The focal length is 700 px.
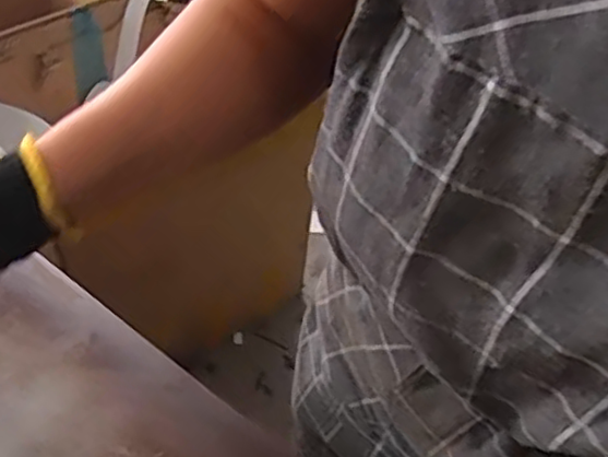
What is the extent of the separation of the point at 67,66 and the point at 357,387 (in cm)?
98.4

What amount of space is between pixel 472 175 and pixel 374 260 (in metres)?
0.060

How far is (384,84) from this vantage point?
250 millimetres

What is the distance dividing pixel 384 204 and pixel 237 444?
232 millimetres

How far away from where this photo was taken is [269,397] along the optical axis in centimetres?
135.8

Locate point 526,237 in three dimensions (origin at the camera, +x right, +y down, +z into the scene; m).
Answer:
(0.066, 0.004, 0.238)

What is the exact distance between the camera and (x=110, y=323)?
1.607 ft

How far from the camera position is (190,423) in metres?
0.434

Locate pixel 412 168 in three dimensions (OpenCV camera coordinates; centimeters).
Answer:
(3.3, -1.9, 24.8)

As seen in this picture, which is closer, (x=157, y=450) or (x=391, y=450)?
(x=157, y=450)

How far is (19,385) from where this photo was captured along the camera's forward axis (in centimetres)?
44.6

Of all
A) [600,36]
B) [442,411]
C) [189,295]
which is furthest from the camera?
[189,295]

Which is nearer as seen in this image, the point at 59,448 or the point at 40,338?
the point at 59,448

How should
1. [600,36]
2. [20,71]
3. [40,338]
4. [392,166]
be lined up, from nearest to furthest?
[600,36] < [392,166] < [40,338] < [20,71]

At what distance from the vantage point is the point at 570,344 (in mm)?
239

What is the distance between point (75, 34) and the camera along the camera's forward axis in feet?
4.186

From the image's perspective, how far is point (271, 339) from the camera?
143.4 centimetres

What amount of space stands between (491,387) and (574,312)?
71 mm

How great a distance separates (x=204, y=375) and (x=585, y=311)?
46.98 inches

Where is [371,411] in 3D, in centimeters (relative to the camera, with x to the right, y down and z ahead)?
(4.4, 12.9, 50.9)

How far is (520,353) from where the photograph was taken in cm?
26.0

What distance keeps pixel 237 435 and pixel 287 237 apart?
1078mm

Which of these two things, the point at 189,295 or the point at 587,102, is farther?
the point at 189,295
